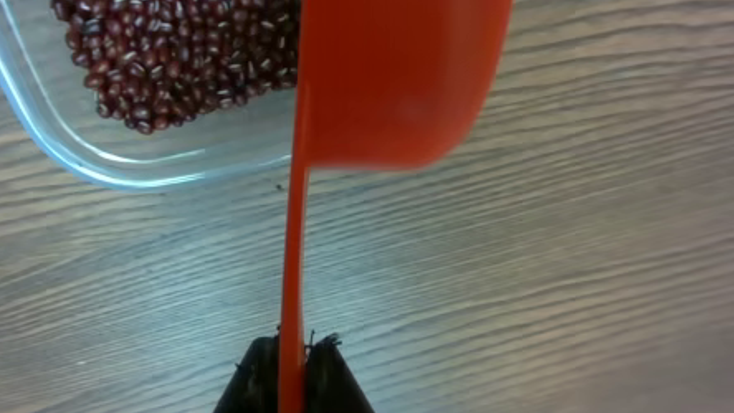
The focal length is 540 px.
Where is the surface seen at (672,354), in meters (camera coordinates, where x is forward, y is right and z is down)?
(0.387, 0.201, 0.098)

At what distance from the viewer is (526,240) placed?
0.32 m

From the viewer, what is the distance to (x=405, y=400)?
363 mm

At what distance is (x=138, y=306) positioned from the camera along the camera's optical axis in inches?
11.46

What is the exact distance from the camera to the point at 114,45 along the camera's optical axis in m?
0.20

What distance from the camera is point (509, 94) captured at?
279 mm

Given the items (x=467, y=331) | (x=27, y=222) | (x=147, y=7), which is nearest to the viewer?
(x=147, y=7)

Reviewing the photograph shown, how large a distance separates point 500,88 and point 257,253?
15.4 centimetres

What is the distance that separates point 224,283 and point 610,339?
0.823 feet

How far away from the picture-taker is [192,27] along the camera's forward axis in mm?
206

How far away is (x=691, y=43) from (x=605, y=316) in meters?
0.17

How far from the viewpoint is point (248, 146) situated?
10.30 inches

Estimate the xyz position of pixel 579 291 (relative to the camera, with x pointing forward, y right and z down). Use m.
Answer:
(0.347, 0.128, 0.051)

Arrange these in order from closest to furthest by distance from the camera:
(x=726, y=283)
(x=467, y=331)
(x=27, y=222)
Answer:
(x=27, y=222) → (x=467, y=331) → (x=726, y=283)

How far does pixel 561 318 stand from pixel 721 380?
0.14 m

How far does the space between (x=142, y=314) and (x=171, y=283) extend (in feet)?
0.09

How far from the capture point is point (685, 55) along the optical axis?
28.9 cm

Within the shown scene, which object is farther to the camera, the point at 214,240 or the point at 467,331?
the point at 467,331

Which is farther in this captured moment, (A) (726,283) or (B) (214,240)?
(A) (726,283)

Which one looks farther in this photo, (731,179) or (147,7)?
(731,179)

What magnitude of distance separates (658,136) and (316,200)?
0.623 feet

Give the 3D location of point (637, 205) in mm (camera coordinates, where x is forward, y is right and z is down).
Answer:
(327, 154, -1)

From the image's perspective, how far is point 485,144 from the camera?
29.0 cm
